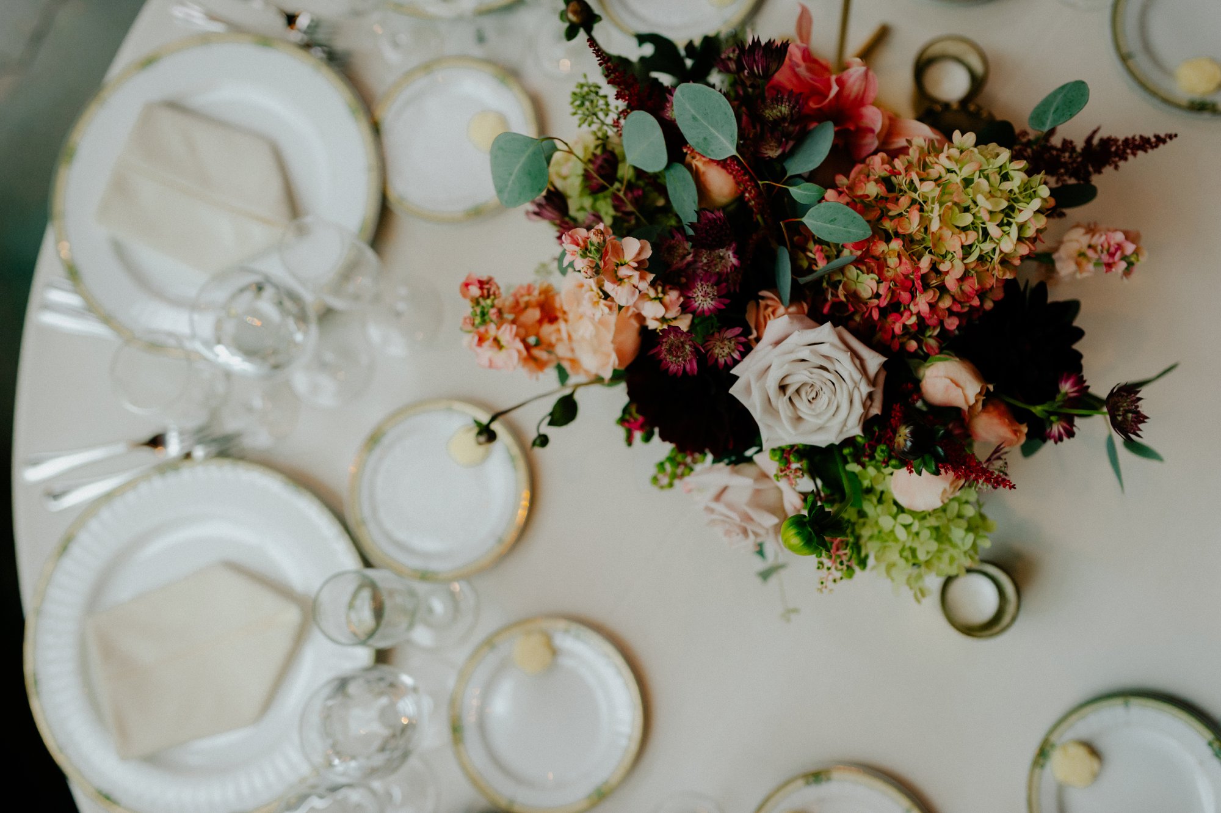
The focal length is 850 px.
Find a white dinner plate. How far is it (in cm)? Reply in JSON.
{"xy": [157, 558], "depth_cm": 65.4}
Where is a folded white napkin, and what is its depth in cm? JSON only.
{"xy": [190, 658], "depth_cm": 63.2}
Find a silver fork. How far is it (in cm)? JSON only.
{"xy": [121, 479], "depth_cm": 67.4}
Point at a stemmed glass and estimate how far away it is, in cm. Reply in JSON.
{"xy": [393, 611], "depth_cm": 62.0}
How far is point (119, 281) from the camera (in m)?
0.661
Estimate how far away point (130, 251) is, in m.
0.667
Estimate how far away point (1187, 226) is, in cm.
57.3
